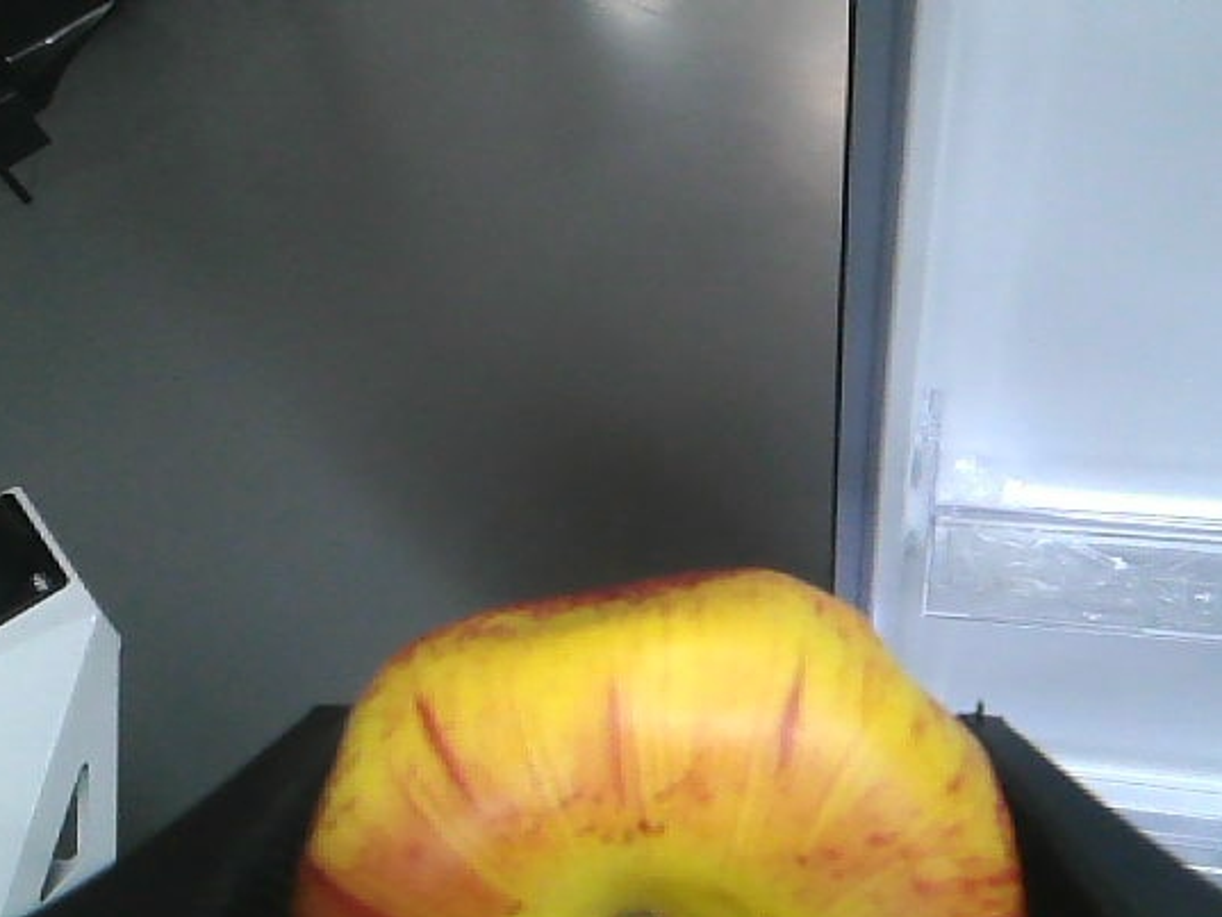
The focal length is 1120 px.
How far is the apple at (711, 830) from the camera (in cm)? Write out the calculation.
True size ≈ 5.8 cm
Endpoints: (312, 830), (1011, 830)
Size in pixels = 1011 - 312 = 699 px
Distance = focal length × true size / size in pixels = 1120 × 5.8 / 699 = 9.3 cm
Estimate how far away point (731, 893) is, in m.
0.089
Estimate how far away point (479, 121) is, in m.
1.626
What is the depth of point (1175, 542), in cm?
51.3
